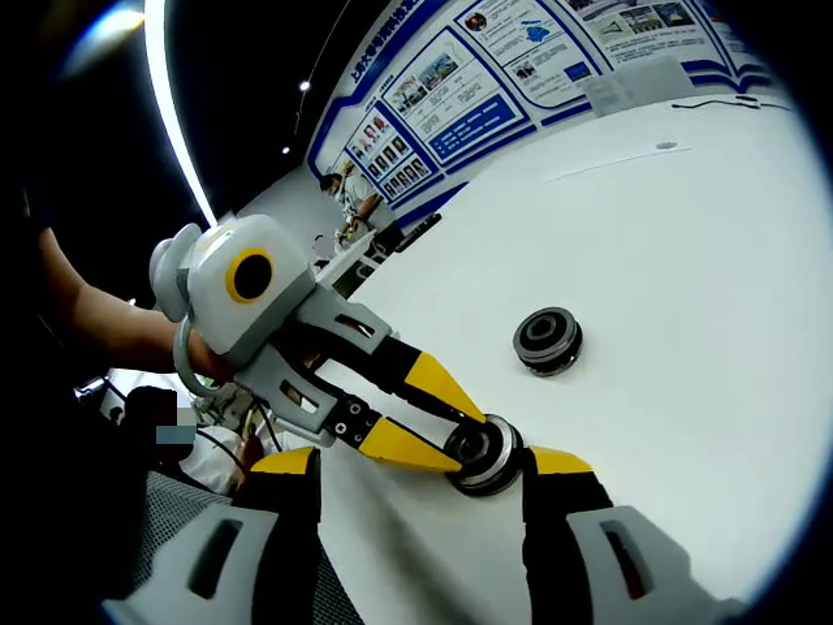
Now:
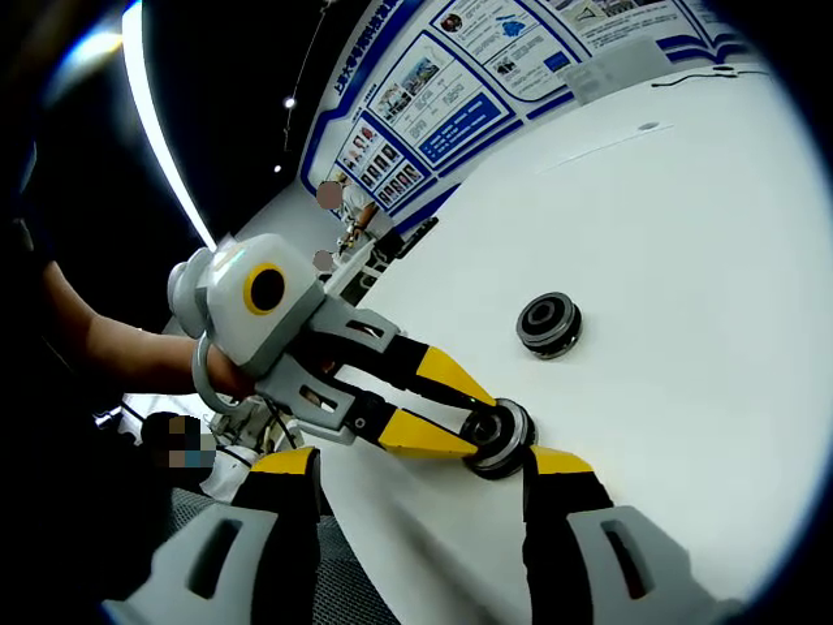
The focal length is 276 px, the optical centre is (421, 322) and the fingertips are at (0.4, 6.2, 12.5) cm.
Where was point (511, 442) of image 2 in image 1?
[498, 461]
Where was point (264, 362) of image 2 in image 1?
[245, 352]
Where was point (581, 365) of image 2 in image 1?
[579, 385]
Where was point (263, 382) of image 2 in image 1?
[243, 373]
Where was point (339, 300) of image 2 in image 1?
[330, 291]
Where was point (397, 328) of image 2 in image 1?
[389, 328]
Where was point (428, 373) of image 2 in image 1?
[417, 381]
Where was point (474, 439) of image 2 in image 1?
[459, 455]
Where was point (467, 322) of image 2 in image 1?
[462, 328]
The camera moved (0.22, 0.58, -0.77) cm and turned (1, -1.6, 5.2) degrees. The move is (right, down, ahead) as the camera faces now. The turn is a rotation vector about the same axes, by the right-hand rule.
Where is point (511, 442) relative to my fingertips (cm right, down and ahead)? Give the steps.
In image 1: (498, 461)
Lens distortion: too large to triangulate
Estimated depth ≈ 11.9 cm
Right of the camera ≈ 4.3 cm
Down from the camera ≈ 5.7 cm
From the fingertips = (right, down, depth) - fingertips = (4.3, 5.7, 11.9) - (0.4, 6.2, 12.5) = (3.9, -0.5, -0.6) cm
Between the fingers? maybe
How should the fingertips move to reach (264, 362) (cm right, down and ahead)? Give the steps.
In image 1: (245, 352)
Lens distortion: too large to triangulate
Estimated depth ≈ 13.8 cm
Right of the camera ≈ -8.9 cm
Down from the camera ≈ 2.3 cm
From the fingertips = (right, down, depth) - fingertips = (-8.9, 2.3, 13.8) - (0.4, 6.2, 12.5) = (-9.3, -3.9, 1.3) cm
Between the fingers? no
